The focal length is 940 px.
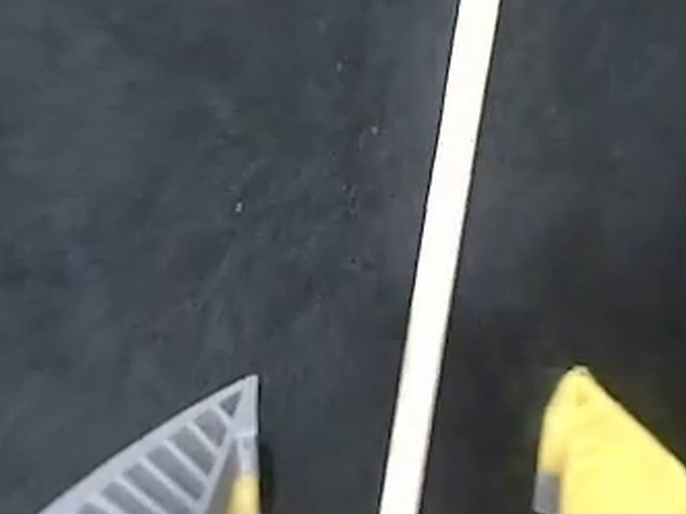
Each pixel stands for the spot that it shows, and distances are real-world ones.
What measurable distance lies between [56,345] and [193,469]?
4.9 centimetres

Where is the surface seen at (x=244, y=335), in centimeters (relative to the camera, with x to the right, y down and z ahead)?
(-1.6, 1.3, 15.0)

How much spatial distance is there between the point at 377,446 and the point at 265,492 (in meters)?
0.020

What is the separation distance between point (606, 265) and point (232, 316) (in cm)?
5.9

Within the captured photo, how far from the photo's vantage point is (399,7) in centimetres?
14.2

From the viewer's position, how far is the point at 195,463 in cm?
11.3

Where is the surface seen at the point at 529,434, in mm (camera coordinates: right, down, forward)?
(30, 28, 151)

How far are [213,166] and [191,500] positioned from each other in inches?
2.26

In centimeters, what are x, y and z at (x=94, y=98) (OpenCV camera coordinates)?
(-3.9, -2.5, 14.5)

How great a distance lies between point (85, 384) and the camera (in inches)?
5.96

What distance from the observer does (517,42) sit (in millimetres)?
143

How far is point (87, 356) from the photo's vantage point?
0.494ft

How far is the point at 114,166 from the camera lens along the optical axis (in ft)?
0.480

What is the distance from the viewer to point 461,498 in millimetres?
151

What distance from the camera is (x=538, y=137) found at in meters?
0.145

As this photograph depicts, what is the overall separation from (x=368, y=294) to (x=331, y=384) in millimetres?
16

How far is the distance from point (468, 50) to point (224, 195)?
0.143 ft

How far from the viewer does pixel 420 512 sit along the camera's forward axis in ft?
0.506
